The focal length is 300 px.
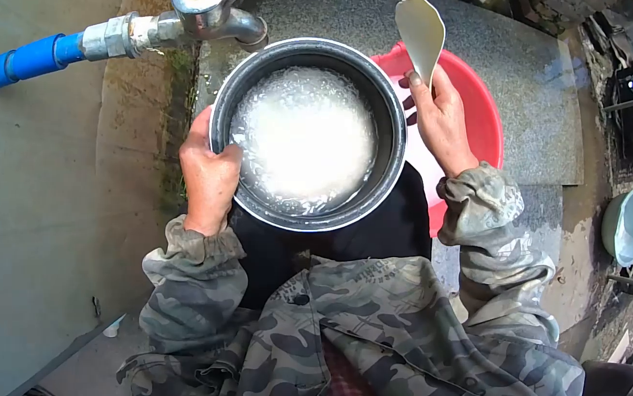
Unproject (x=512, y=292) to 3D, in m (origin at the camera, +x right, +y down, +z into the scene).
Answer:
(0.216, 0.110, 0.268)

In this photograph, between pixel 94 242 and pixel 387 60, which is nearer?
pixel 94 242

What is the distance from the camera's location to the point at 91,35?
4.78 inches

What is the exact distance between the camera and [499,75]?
777mm

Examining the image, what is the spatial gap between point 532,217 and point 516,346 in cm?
80.7

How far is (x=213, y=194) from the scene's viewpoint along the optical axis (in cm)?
28.9

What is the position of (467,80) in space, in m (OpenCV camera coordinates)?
(0.358, -0.265, 0.596)

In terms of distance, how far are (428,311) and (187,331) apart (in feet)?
0.872

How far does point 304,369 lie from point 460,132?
0.927 ft

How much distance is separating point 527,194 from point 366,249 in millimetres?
731

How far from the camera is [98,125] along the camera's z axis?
30.4cm

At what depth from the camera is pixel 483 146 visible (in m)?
0.620

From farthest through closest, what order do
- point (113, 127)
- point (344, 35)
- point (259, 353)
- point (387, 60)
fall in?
point (344, 35), point (387, 60), point (113, 127), point (259, 353)

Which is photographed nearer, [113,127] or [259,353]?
[259,353]

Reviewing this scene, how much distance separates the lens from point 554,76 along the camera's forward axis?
82.7 cm

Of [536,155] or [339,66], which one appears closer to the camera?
[339,66]

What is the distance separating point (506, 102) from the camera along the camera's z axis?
785 millimetres

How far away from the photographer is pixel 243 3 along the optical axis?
65.7 centimetres

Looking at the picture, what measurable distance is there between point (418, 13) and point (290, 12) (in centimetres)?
54.1

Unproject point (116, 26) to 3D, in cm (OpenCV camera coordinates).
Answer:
(-11.7, -9.7, 12.4)

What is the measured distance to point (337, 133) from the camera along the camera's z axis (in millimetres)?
411

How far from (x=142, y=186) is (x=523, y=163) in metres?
1.040

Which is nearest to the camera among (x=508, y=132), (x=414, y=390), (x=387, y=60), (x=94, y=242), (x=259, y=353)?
(x=414, y=390)
